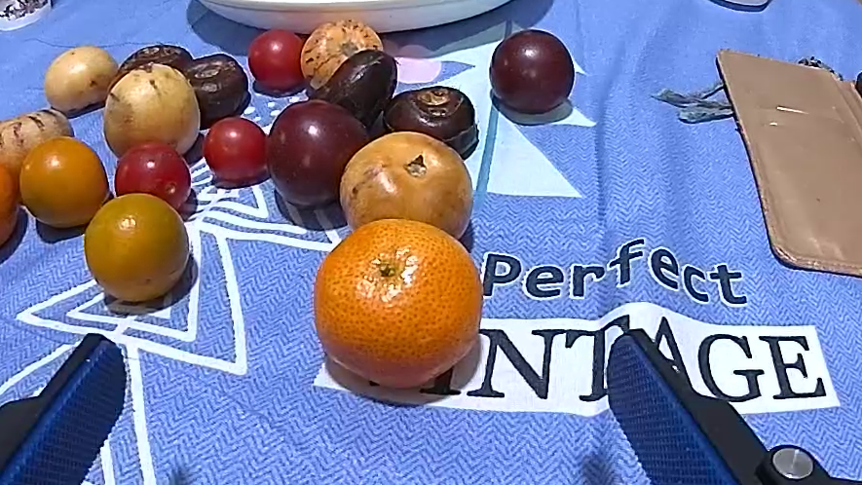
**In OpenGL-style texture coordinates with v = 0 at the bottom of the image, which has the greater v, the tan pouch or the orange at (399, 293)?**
the tan pouch

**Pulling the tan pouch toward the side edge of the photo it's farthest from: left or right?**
left

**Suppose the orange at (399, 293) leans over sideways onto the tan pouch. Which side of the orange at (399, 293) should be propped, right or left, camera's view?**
right

